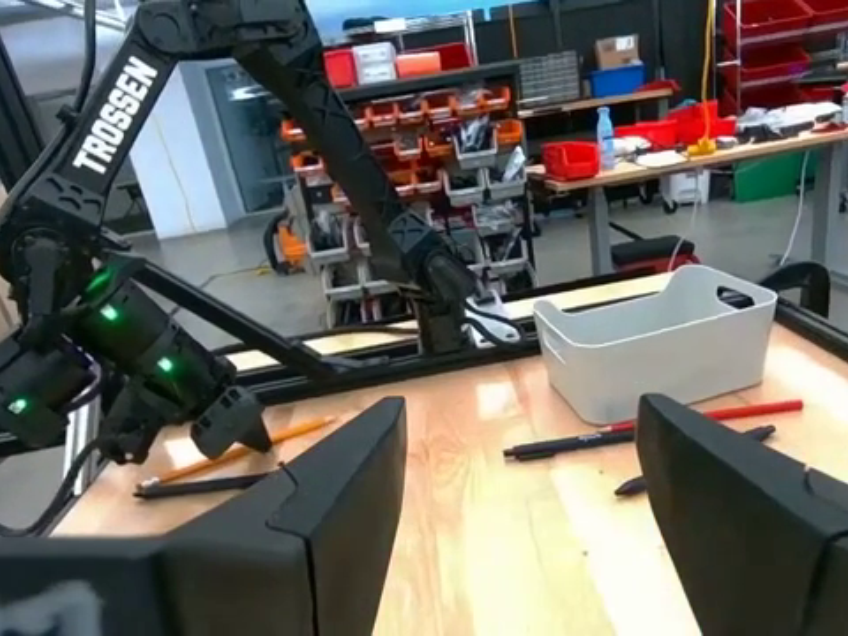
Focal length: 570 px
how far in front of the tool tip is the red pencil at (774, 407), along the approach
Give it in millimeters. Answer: ~323 mm
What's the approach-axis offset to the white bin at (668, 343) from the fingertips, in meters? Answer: ~0.339 m
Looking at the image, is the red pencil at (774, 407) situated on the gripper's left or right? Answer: right
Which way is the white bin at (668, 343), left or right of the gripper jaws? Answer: right
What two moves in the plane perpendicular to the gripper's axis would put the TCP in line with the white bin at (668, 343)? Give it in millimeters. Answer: right by 156 mm; down by 127 mm
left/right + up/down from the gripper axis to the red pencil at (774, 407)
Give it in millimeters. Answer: right by 246 mm; down by 177 mm
